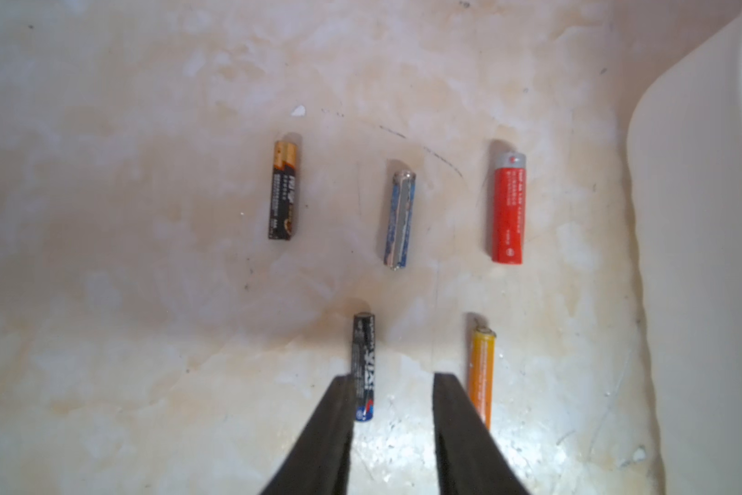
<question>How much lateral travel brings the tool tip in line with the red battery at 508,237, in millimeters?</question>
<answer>Right 53 mm.</answer>
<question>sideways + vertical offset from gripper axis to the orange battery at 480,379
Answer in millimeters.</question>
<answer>Right 40 mm and down 34 mm.</answer>
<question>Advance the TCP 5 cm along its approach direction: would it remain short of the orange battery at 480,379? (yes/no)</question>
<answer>No.</answer>
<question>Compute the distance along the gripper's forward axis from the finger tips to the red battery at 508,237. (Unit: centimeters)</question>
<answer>Around 5.7 cm.</answer>
